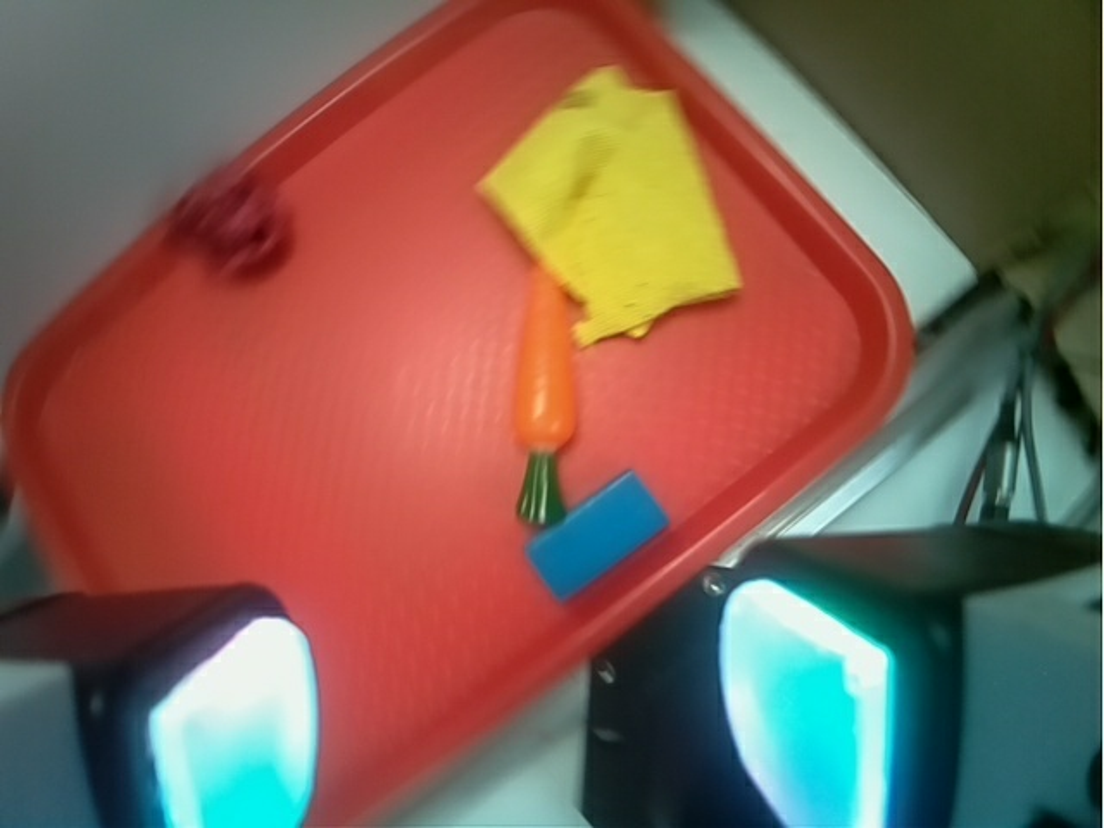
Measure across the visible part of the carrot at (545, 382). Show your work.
Real span ≈ 11.3 cm
Edges: (545, 273), (545, 523)
Span in the image = 523 − 273 = 250 px
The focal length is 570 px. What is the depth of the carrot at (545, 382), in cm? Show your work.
Distance from the camera = focal length × real span / span in the image = 570 × 11.3 / 250 = 25.8 cm
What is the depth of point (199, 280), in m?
0.294
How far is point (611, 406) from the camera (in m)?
0.267
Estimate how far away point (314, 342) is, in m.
0.284
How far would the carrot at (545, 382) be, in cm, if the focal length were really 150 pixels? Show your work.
Distance from the camera = focal length × real span / span in the image = 150 × 11.3 / 250 = 6.8 cm
